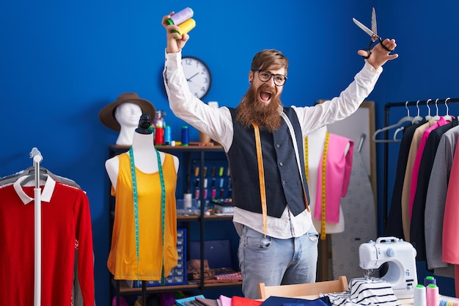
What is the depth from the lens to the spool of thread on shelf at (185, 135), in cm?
424.2
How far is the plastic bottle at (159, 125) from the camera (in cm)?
418.8
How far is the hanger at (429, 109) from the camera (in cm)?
385.5
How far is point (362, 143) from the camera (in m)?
4.906
